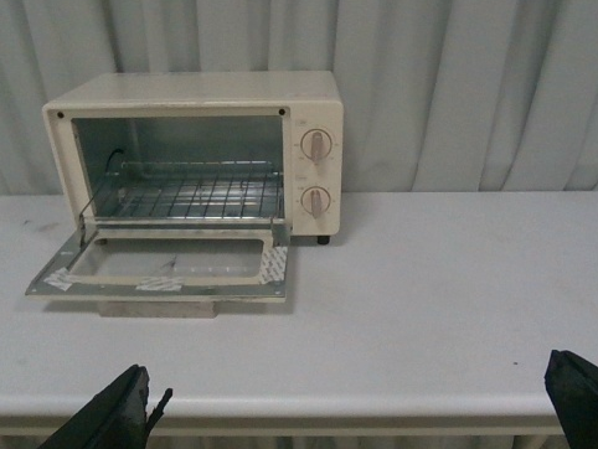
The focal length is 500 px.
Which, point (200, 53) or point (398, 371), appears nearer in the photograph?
point (398, 371)

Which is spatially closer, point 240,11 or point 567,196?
point 240,11

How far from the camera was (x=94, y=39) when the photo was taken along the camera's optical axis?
27.77 inches

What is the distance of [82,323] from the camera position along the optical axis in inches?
20.97

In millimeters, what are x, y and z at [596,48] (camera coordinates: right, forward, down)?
(414, 710, -244)

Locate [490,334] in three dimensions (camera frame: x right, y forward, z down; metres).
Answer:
(0.202, 0.518, 0.116)

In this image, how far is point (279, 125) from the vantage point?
755mm

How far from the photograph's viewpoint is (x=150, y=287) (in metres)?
0.528

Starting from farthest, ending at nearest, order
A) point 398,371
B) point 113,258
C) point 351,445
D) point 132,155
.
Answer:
point 351,445 → point 132,155 → point 113,258 → point 398,371

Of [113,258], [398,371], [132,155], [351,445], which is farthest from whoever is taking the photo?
[351,445]

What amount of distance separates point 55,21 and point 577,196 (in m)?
0.860

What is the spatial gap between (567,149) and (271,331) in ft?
1.836

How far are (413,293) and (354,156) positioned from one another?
10.76 inches

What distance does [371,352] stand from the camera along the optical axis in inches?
19.31

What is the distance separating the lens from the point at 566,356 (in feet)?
0.305

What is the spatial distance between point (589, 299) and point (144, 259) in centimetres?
53.5

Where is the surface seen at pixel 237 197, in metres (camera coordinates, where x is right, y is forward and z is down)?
(-0.090, 0.726, -0.038)

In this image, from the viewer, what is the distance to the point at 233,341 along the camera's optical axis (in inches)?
19.94

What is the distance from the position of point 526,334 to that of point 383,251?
22.3 cm

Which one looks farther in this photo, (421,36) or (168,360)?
(421,36)

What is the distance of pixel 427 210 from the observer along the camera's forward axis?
0.807 m

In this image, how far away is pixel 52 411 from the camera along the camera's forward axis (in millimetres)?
428

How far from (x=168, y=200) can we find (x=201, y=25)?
24.7 centimetres
